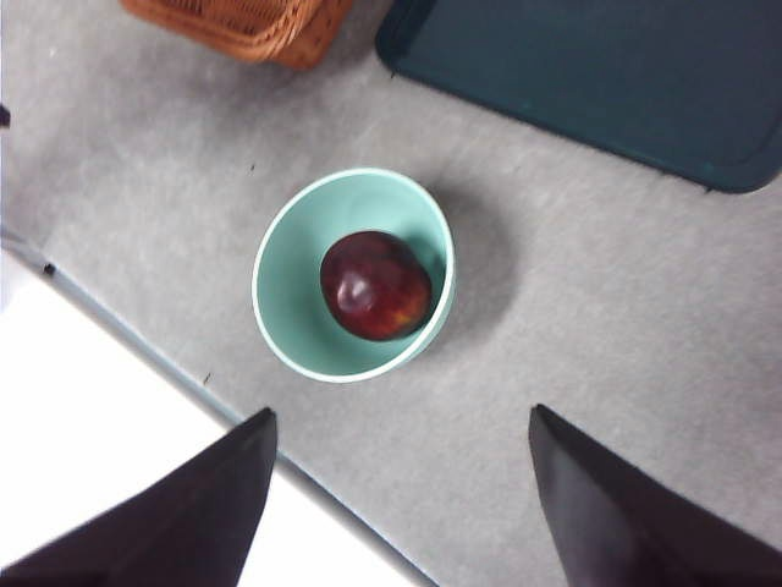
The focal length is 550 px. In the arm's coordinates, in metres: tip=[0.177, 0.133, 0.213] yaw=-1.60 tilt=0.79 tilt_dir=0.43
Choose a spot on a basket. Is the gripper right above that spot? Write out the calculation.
Basket: pixel (291, 33)
Going straight down, the gripper lands at: (545, 455)
Offset right in the picture ~ -0.128 m
Offset up in the picture ~ 0.253 m
Picture right, in the arm's axes = (cos(yaw), sin(yaw)) = (cos(-1.60), sin(-1.60)) = (-0.029, -1.000)
Picture up, in the arm's axes = (-sin(yaw), cos(yaw)) = (1.000, -0.029)
Move = offset right * picture right + offset up * picture up = -0.128 * (-0.029, -1.000) + 0.253 * (1.000, -0.029) = (0.257, 0.121) m
New position = tip + move = (0.177, 0.133) + (0.257, 0.121) = (0.434, 0.254) m
Distance to move = sqrt(0.257**2 + 0.121**2) = 0.284 m
Lined up (within 0.02 m)? 0.284 >= 0.02, so no
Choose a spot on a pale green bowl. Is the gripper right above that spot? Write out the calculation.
Pale green bowl: pixel (354, 201)
Going straight down, the gripper lands at: (545, 455)
Offset right in the picture ~ -0.095 m
Offset up in the picture ~ 0.145 m
Picture right, in the arm's axes = (cos(yaw), sin(yaw)) = (cos(-1.60), sin(-1.60)) = (-0.029, -1.000)
Picture up, in the arm's axes = (-sin(yaw), cos(yaw)) = (1.000, -0.029)
Move = offset right * picture right + offset up * picture up = -0.095 * (-0.029, -1.000) + 0.145 * (1.000, -0.029) = (0.148, 0.091) m
New position = tip + move = (0.177, 0.133) + (0.148, 0.091) = (0.325, 0.224) m
Distance to move = sqrt(0.148**2 + 0.091**2) = 0.174 m
Lined up (within 0.02 m)? 0.174 >= 0.02, so no
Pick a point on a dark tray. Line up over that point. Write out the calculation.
Dark tray: pixel (668, 84)
Going straight down, the gripper lands at: (545, 455)
Offset right in the picture ~ 0.083 m
Offset up in the picture ~ 0.199 m
Picture right, in the arm's axes = (cos(yaw), sin(yaw)) = (cos(-1.60), sin(-1.60)) = (-0.029, -1.000)
Picture up, in the arm's axes = (-sin(yaw), cos(yaw)) = (1.000, -0.029)
Move = offset right * picture right + offset up * picture up = 0.083 * (-0.029, -1.000) + 0.199 * (1.000, -0.029) = (0.197, -0.089) m
New position = tip + move = (0.177, 0.133) + (0.197, -0.089) = (0.374, 0.044) m
Distance to move = sqrt(0.197**2 + (-0.089)**2) = 0.216 m
Already lined up (within 0.02 m)? 0.216 >= 0.02, so no
